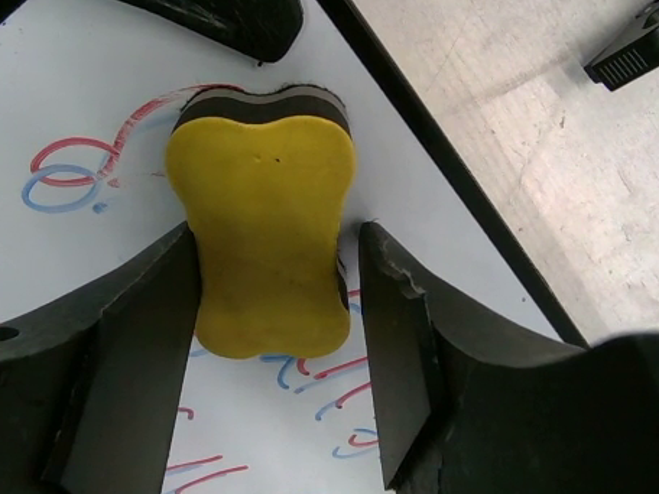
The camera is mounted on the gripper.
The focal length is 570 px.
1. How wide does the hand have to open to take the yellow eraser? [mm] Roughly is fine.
36 mm.
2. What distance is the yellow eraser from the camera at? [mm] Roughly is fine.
128 mm.
